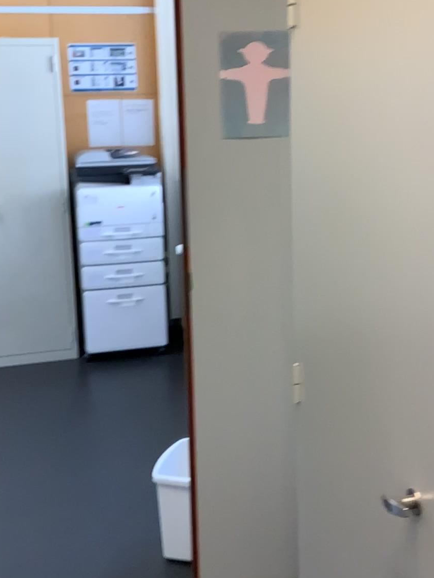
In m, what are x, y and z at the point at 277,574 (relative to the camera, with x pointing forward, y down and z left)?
(2.74, 0.93, -0.20)

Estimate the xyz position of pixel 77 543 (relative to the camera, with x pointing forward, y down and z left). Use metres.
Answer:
(2.98, 0.91, 0.49)

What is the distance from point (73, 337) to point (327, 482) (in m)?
3.39

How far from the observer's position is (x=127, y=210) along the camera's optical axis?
480 centimetres

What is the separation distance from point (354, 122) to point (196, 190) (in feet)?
3.42

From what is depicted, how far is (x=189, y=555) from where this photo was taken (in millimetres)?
2644

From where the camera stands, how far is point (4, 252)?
4808 mm

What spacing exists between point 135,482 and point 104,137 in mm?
2248

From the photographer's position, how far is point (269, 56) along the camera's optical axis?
235 centimetres

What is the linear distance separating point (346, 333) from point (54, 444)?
8.65ft

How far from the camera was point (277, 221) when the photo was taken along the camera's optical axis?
244 cm

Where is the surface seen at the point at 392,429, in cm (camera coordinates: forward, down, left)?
(139, 23, -30)

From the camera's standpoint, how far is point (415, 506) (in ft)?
4.10

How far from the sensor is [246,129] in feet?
7.78

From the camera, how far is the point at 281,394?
103 inches

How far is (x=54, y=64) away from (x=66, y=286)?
130cm

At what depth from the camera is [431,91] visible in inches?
43.7
